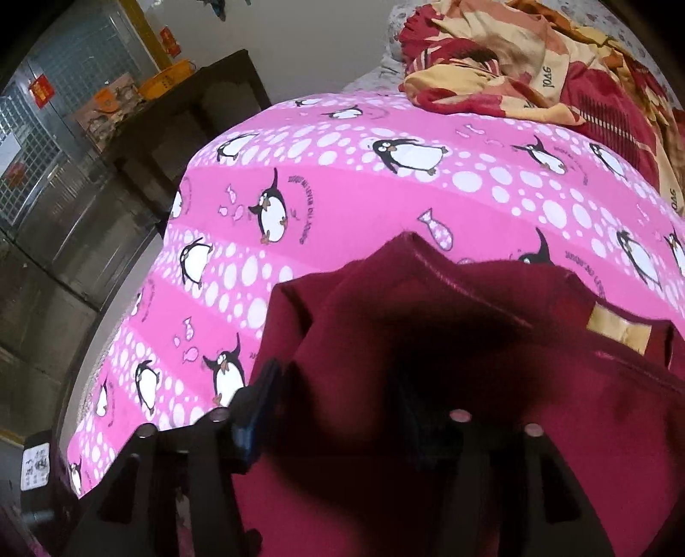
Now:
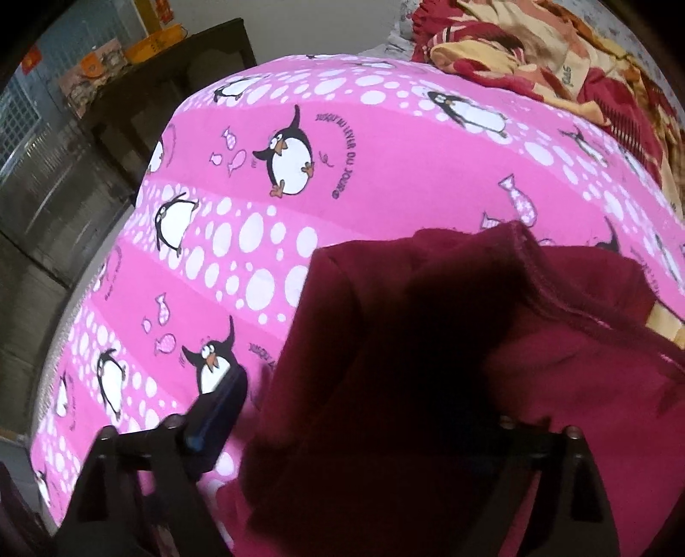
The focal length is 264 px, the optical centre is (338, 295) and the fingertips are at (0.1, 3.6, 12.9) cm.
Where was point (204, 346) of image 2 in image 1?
[219, 355]
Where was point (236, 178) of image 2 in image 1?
[238, 227]
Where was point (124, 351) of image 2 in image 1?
[159, 361]
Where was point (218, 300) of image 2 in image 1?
[229, 322]
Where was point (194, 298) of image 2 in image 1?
[211, 320]
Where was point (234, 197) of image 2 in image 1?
[237, 243]
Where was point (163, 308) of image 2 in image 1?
[189, 328]
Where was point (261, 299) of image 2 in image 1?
[258, 320]
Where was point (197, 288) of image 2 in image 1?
[214, 313]
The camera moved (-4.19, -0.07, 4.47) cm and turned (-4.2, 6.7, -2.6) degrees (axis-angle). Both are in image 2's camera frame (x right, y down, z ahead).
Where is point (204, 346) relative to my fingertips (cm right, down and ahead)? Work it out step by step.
Same point in image 1: (219, 355)
Lens distortion: too large to triangulate
Estimated depth ~ 14.5 cm
Right of the camera ~ -8.2 cm
Down from the camera ~ 3.2 cm
From the fingertips = (right, down, depth) - fingertips = (-8.2, 3.2, 14.5) - (0.1, 3.6, 12.9) = (-8.3, -0.4, 1.6) cm
Would closing now pinch that exact spot? no
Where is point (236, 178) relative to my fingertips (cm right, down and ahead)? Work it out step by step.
Same point in image 1: (238, 227)
Lens distortion: large, but it has little effect on this depth
Without the rotation = (238, 227) rotated by (4.2, -6.7, 2.6) degrees = (202, 196)
Parallax in x = 202 - 236 = -34 px
Pixels from centre = 202 - 338 = -136 px
Depth = (focal length * move right - pixels from centre * move ahead) / parallax = (264 * (-4.19) - (-136) * 4.47) / (-34) = (-1106.16 - (-607.92)) / (-34) = -498.24 / (-34) = 14.7 cm
Right of the camera ~ -6.5 cm
Down from the camera ~ -7.4 cm
From the fingertips = (right, down, depth) - fingertips = (-6.5, -7.4, 14.7) - (0.1, 3.6, 12.9) = (-6.6, -11.0, 1.8) cm
Would closing now pinch that exact spot? no
